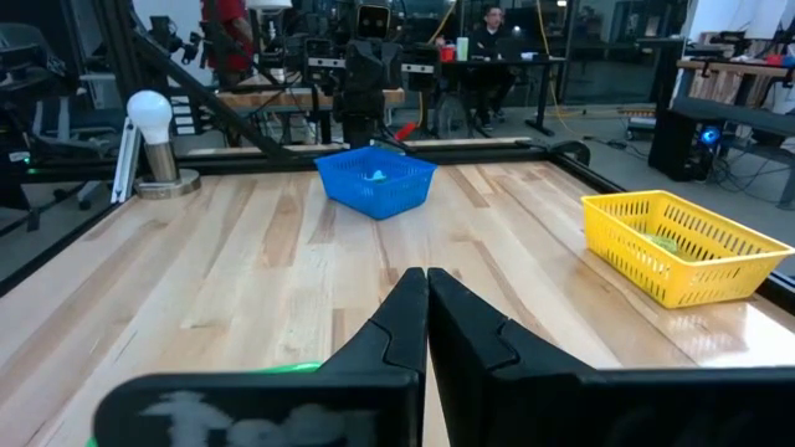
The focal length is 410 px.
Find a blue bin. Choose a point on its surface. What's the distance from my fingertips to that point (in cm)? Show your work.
Where the fingertips would meet: at (435, 290), depth ≈ 10.9 cm
Blue bin: at (379, 199), depth ≈ 52.4 cm
Ahead = object depth - fingertip depth = 52.4 - 10.9 = 41.5 cm
Right of the fingertips ≈ -3.1 cm
Down from the fingertips ≈ -4.7 cm
Total distance = √(ahead² + right² + down²) = √(41.5² + (-3.1)² + (-4.7)²) = 41.9 cm
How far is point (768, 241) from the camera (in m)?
0.372
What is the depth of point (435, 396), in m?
0.281
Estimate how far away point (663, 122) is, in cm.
330.2
